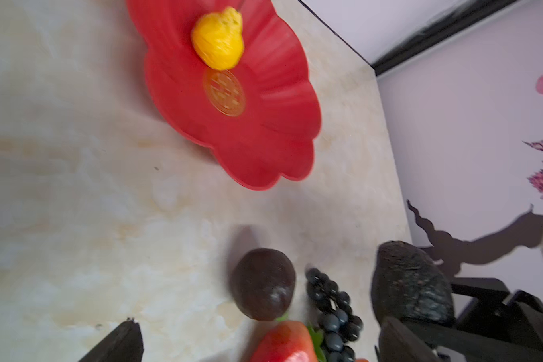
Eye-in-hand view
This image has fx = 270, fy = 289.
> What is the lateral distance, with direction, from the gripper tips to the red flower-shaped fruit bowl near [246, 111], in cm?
Left: 1.2cm
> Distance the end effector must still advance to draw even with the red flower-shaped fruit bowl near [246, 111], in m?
~0.278m
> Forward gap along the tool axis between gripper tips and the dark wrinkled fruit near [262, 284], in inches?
~4.2in
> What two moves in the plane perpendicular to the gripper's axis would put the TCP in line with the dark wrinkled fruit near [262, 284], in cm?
Right: 0.5cm; down: 8.7cm
